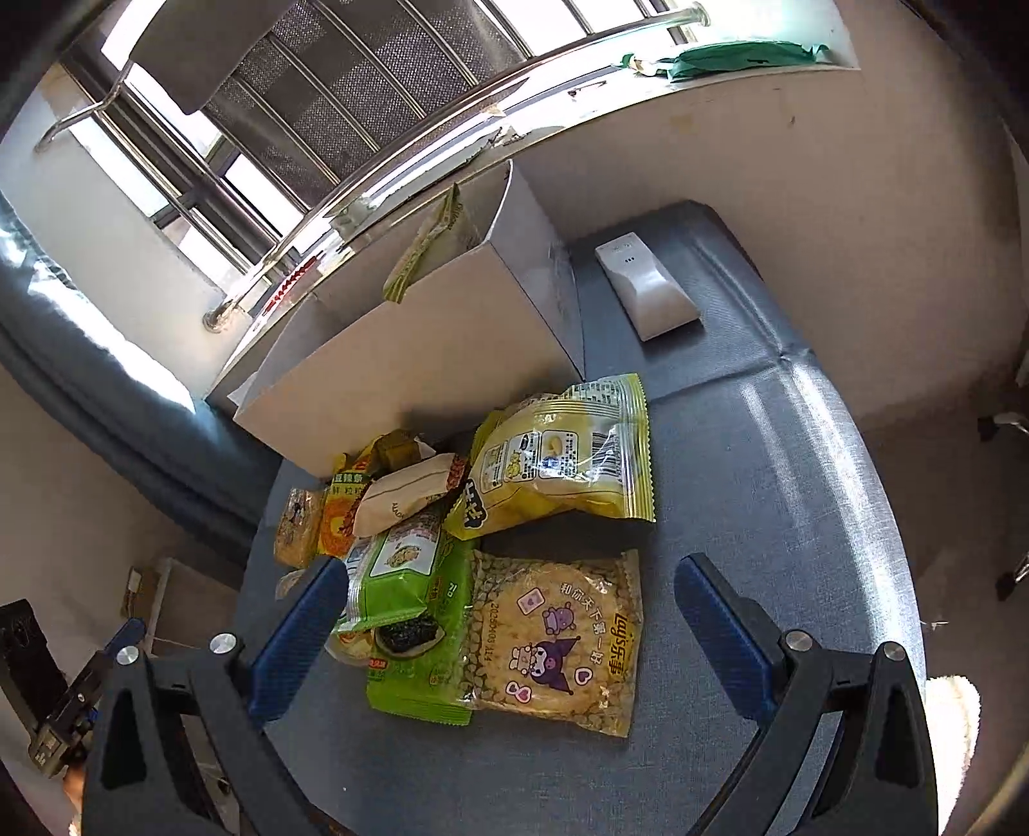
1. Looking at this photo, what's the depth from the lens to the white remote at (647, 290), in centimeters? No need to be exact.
Roughly 24 cm from the viewpoint.
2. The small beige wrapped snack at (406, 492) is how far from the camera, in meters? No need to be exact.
Looks like 0.21 m.
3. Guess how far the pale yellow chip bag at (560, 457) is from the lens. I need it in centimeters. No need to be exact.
Depth: 18 cm.
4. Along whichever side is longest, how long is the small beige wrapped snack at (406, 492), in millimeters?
around 76 mm
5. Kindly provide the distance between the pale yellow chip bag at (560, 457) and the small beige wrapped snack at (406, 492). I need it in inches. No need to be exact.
It's about 4 in.
